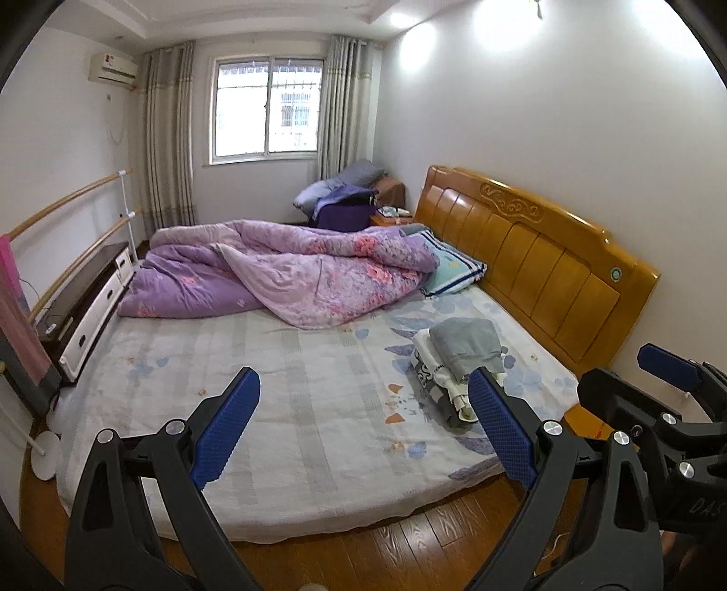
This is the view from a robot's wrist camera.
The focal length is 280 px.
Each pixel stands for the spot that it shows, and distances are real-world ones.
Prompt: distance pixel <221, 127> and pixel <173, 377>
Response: approx. 313.5 cm

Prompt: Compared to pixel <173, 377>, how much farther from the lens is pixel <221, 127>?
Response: approx. 184.4 cm

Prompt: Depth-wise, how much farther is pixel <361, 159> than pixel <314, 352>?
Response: approx. 207.0 cm

